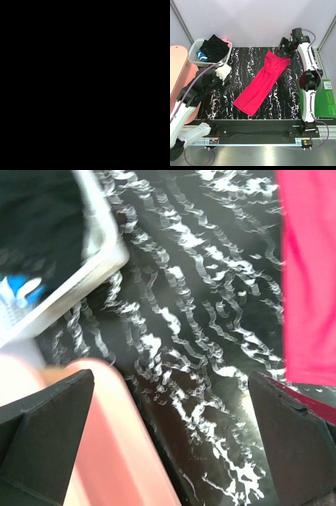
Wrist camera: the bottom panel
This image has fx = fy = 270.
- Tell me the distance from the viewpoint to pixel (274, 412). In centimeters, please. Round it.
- Roughly 11 centimeters.
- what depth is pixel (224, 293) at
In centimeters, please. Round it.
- The camera is 43 centimeters from pixel (224, 293).
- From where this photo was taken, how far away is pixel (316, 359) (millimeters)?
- Depth: 358 millimeters.
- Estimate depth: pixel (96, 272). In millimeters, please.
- Approximately 466 millimeters.
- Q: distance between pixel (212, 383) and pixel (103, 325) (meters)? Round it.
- Straight line: 0.24 meters.
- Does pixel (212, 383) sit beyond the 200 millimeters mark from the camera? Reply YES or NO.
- YES
